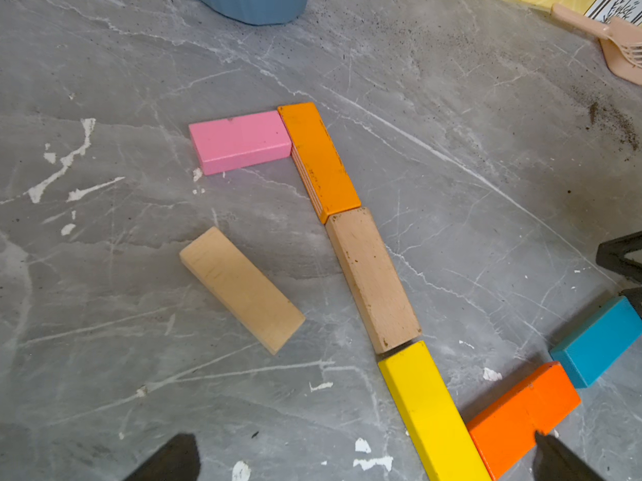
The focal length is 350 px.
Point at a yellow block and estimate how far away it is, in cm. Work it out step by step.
Location: (426, 406)
Edges: (415, 445), (463, 422)
Apparent span = sqrt((463 - 415)**2 + (445 - 422)**2) = 53 px
Real span ~ 3.1 cm
Depth = focal length * real span / apparent span = 350 * 3.1 / 53 = 20.5 cm
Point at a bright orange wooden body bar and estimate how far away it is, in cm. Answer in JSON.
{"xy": [539, 402], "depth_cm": 22.4}
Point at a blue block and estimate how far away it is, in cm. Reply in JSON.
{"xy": [598, 342], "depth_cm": 25.7}
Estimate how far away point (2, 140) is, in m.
0.196
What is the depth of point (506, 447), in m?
0.207
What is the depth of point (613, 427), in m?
0.252
